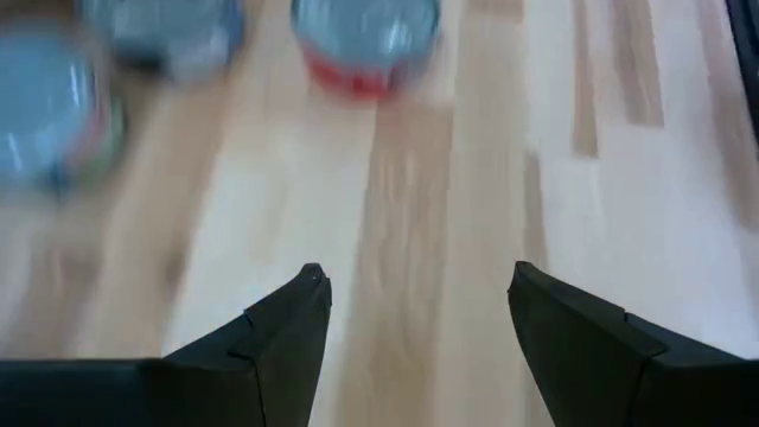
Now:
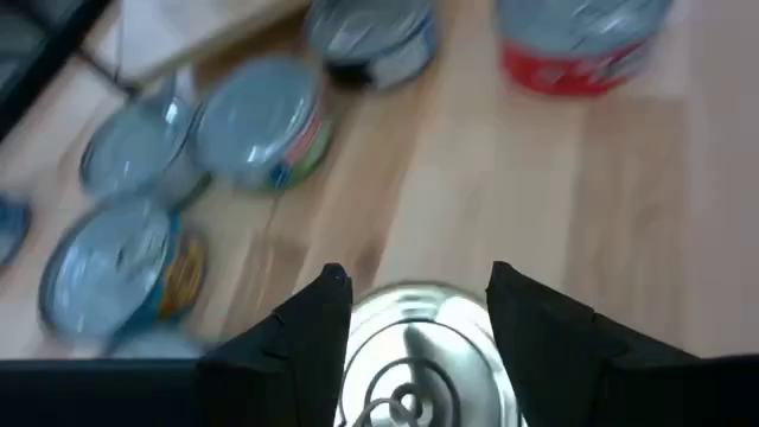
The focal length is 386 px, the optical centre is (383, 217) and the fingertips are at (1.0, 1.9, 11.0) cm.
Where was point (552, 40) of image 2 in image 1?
[343, 49]
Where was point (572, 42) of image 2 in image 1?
[360, 53]
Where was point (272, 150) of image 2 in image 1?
[49, 137]
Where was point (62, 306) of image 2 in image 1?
out of view
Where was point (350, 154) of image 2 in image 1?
[150, 152]
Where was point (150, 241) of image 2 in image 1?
out of view
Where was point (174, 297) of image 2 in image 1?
out of view
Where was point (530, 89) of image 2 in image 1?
[329, 93]
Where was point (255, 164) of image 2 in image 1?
[29, 155]
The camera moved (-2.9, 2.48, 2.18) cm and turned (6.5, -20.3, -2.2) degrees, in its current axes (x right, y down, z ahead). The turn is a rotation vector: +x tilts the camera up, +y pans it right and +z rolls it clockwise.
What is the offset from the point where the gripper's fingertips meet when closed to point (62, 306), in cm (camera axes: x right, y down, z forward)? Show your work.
Same point in image 1: out of view, so can't triangulate
Depth by eye ≈ 20.7 cm
Right of the camera ≈ -17.5 cm
Down from the camera ≈ 4.9 cm
From the fingertips = (right, down, depth) - fingertips = (-17.5, 4.9, 20.7) - (1.0, 1.9, 11.0) = (-18.5, 3.0, 9.7) cm
Would closing now pinch that exact spot? no
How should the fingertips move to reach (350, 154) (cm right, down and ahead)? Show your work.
Same point in image 1: (150, 152)
Lens distortion: small
Corrected for the turn = (150, 152) rotated by (-6.5, 20.3, 2.2) degrees = (312, 197)
Disparity in y = 197 - 154 = 43 px
Pixels from centre = 197 - 217 = -20 px
Depth = (focal length × move down - pixels from centre × move ahead) / disparity = (386 × 2.48 - (-20) × 2.18) / 43 = (957.28 - (-43.6)) / 43 = 1000.88 / 43 = 23.3 cm
Right of the camera = (x - centre x) × depth / focal length = (350 - 383) × 23.3 / 386 = -2.0 cm
Down from the camera = (y - centre y) × depth / focal length = (154 - 217) × 23.3 / 386 = -3.8 cm
From the fingertips = (right, down, depth) - fingertips = (-2.0, -3.8, 23.3) - (1.0, 1.9, 11.0) = (-3.0, -5.7, 12.3) cm
Would closing now pinch that exact spot? no
